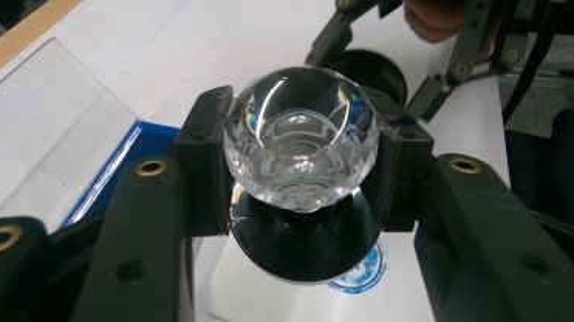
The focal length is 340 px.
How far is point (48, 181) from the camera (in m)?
0.263
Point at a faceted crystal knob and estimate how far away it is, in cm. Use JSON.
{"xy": [302, 118], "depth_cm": 9.8}
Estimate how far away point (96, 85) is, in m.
0.254
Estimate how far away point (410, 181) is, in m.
0.085
